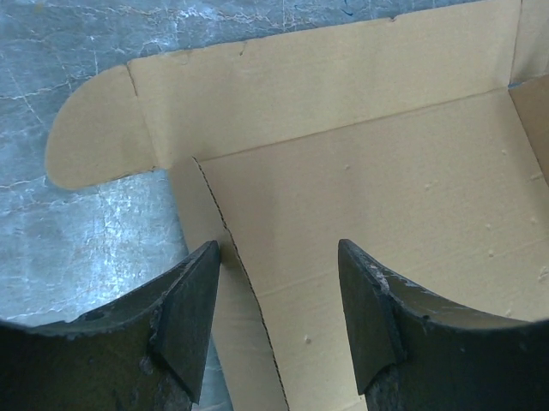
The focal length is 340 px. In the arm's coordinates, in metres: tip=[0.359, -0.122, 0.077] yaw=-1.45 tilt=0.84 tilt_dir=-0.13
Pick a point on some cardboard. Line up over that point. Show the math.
Cardboard: at (380, 134)
Spot straight below the gripper: (255, 234)
Error right in the picture ≈ 0.086 m
Error up in the picture ≈ 0.059 m
Picture right, in the arm's axes = (cos(yaw), sin(yaw)) = (cos(-1.45), sin(-1.45)) = (0.121, -0.993)
Picture up, in the arm's axes = (-sin(yaw), cos(yaw)) = (0.993, 0.121)
Move = error right × picture right + error up × picture up = 0.086 × (0.121, -0.993) + 0.059 × (0.993, 0.121) = (0.069, -0.078) m
Target = tip + move = (0.359, -0.122) + (0.069, -0.078) = (0.428, -0.200) m
Length of the move = √(0.069² + (-0.078)²) = 0.104 m
Lined up before moving (within 0.02 m)? 0.104 ≥ 0.02, so no
